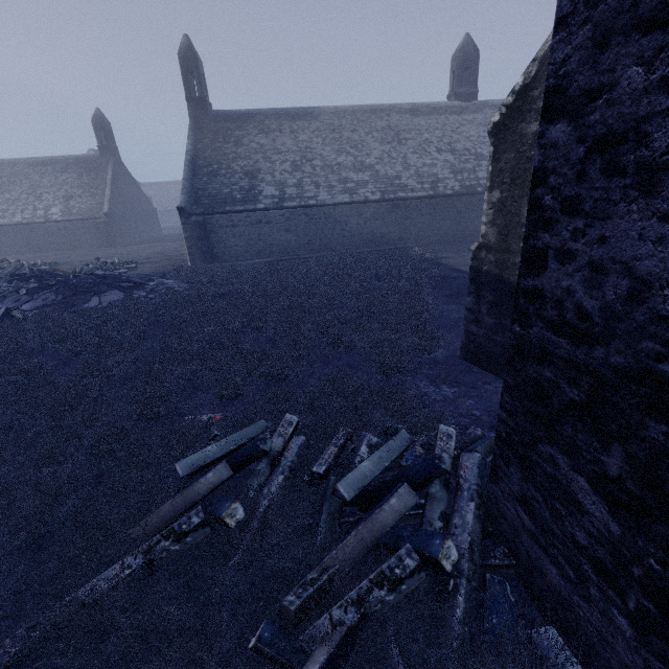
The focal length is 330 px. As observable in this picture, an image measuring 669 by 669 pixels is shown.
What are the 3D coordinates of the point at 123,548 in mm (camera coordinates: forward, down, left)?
(3082, 1970, 1941)

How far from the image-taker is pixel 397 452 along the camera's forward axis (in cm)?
398

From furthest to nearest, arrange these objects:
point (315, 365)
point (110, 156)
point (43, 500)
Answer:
point (110, 156)
point (315, 365)
point (43, 500)

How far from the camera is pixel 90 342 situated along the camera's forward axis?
8133mm

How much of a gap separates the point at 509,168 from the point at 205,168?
66.4 ft

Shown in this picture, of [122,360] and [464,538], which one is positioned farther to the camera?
[122,360]

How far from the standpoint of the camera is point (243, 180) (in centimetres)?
2023

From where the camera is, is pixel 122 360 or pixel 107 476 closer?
pixel 107 476

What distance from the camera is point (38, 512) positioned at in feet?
11.7

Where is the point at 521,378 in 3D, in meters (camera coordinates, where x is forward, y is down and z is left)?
(2.55, 0.34, -1.42)

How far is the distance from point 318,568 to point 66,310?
12481 mm

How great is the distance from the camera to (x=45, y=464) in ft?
13.9

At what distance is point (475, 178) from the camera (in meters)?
21.4

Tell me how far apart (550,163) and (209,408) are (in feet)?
18.4

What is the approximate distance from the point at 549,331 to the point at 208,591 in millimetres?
3242

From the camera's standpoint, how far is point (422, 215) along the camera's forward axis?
21078mm

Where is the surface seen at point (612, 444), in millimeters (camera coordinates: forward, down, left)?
(1854, 611, -1538)

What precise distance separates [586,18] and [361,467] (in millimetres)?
3743

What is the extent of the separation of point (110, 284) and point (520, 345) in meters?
15.3

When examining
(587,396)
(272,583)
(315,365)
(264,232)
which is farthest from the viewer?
(264,232)

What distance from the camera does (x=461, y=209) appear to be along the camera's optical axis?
2128 cm

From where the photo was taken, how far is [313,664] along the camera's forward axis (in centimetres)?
213

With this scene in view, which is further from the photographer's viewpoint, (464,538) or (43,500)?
(43,500)
